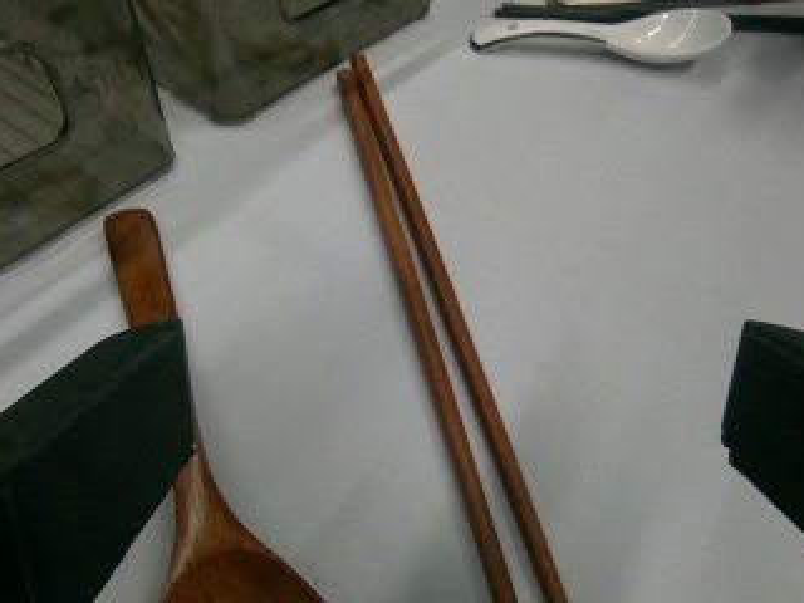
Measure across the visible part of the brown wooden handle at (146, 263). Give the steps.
Actual span: about 1.5 cm
Opposite edges: (116, 272), (164, 259)
Span in pixels = sqrt((164 - 116)^2 + (272 - 259)^2) = 50 px
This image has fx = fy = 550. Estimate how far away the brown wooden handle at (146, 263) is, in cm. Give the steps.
Depth = focal length * actual span / span in pixels = 550 * 1.5 / 50 = 16.5 cm
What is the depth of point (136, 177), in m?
0.195
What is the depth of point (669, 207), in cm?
22.4
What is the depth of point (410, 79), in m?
0.260
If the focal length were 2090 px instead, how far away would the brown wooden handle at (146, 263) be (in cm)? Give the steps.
Depth = focal length * actual span / span in pixels = 2090 * 1.5 / 50 = 62.7 cm
